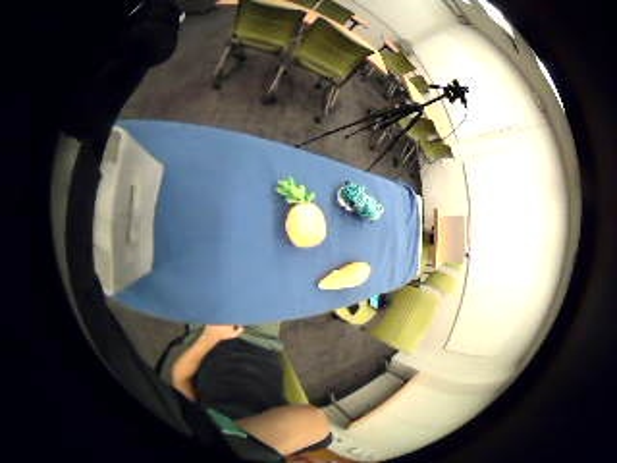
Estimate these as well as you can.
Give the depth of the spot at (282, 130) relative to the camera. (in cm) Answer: 113.9 cm
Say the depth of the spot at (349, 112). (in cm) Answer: 153.2 cm
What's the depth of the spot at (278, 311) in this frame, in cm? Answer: 32.4 cm
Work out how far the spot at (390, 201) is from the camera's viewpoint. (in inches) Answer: 22.2 in
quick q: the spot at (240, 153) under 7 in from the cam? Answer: nope
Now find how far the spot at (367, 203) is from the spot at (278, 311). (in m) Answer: 0.375 m
